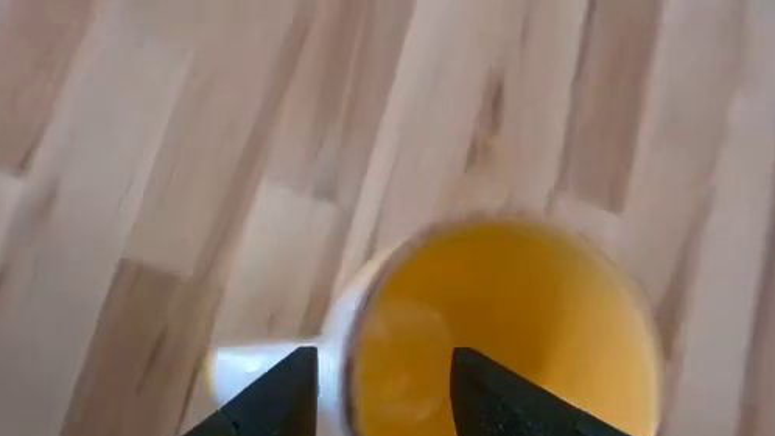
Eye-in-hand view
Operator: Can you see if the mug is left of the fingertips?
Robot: no
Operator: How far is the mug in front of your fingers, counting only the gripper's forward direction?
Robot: 2.0 inches
